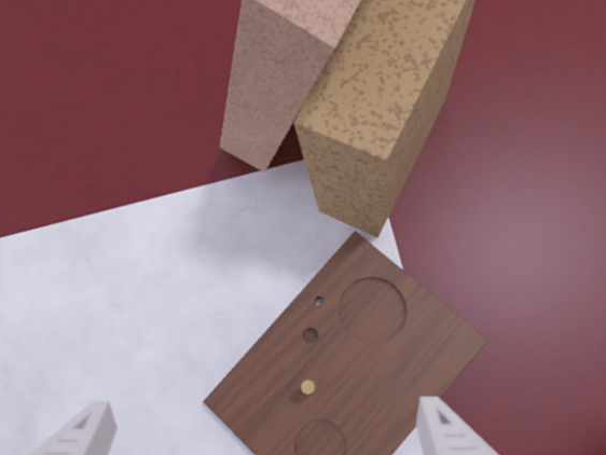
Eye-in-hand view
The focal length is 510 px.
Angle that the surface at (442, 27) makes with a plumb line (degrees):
90 degrees
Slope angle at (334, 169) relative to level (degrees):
90 degrees
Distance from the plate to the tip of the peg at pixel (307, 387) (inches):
1.2 inches
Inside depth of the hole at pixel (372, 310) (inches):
0.2 inches
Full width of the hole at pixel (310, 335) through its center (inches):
0.5 inches
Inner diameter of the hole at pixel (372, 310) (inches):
2.0 inches
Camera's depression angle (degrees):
73 degrees
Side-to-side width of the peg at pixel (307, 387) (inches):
0.4 inches
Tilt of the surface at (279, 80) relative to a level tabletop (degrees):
90 degrees
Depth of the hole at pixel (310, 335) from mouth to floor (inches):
0.3 inches
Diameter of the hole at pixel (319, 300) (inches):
0.3 inches
